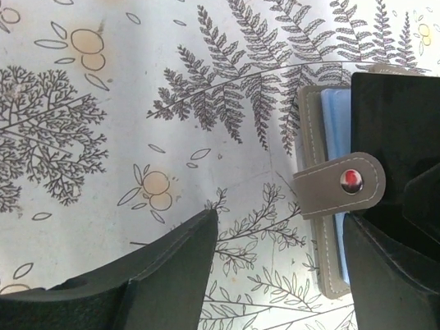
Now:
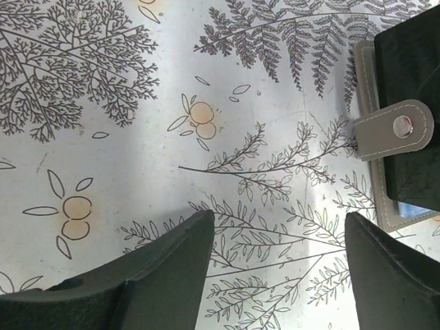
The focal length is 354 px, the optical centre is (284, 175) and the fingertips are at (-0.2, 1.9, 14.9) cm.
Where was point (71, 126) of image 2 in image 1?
[8, 209]
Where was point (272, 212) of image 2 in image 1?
[236, 282]
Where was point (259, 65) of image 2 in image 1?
[220, 126]
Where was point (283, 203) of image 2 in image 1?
[248, 271]
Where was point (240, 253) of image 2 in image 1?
[199, 328]
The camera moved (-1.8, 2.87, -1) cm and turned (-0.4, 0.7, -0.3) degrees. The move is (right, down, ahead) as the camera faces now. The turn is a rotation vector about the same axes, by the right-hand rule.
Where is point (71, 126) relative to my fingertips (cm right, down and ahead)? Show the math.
Match in image 1: (8, 209)
Lens distortion: small
Without the rotation = (8, 209) rotated by (0.4, -0.7, 0.3) degrees = (1, 205)
Disparity in y = 205 - 126 = 79 px
Pixels from centre = 205 - 175 = 30 px
Depth = (focal length * move down - pixels from centre * move ahead) / disparity = (354 * 2.87 - 30 * (-1)) / 79 = (1015.98 - (-30)) / 79 = 1045.98 / 79 = 13.2 cm
Right of the camera = (x - centre x) * depth / focal length = (71 - 284) * 13.2 / 354 = -7.9 cm
Down from the camera = (y - centre y) * depth / focal length = (126 - 175) * 13.2 / 354 = -1.8 cm
From the fingertips = (right, down, depth) - fingertips = (-7.9, -1.8, 13.2) - (-0.2, 1.9, 14.9) = (-7.7, -3.7, -1.7) cm
Is that point where the fingertips would close? no
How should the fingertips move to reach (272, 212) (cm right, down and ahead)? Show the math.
Match in image 1: (236, 282)
Lens distortion: small
Without the rotation = (236, 282) rotated by (0.4, -0.7, 0.3) degrees = (231, 279)
Disparity in y = 279 - 212 = 67 px
Pixels from centre = 279 - 175 = 104 px
Depth = (focal length * move down - pixels from centre * move ahead) / disparity = (354 * 2.87 - 104 * (-1)) / 67 = (1015.98 - (-104)) / 67 = 1119.98 / 67 = 16.7 cm
Right of the camera = (x - centre x) * depth / focal length = (272 - 284) * 16.7 / 354 = -0.6 cm
Down from the camera = (y - centre y) * depth / focal length = (212 - 175) * 16.7 / 354 = 1.7 cm
From the fingertips = (right, down, depth) - fingertips = (-0.6, 1.7, 16.7) - (-0.2, 1.9, 14.9) = (-0.4, -0.2, 1.8) cm
Is that point where the fingertips would close? maybe
